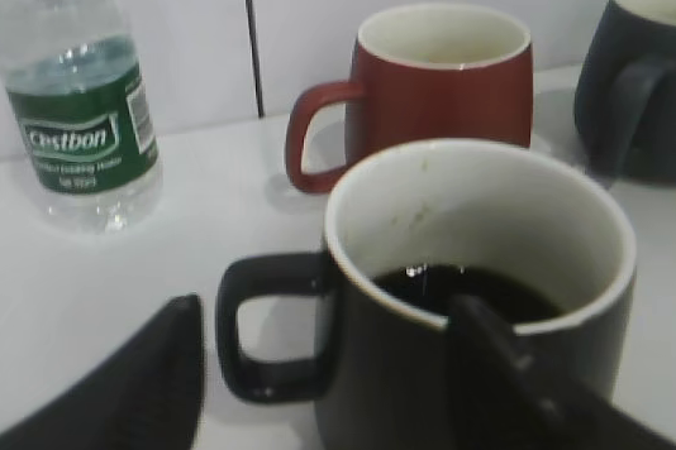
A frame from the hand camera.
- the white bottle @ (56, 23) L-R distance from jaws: 11 centimeters to the left.
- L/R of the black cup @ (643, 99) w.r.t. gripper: Right.
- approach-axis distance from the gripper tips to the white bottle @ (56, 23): 16 centimeters.
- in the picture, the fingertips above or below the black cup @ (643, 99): Below.
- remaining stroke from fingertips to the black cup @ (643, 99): 17 centimeters.
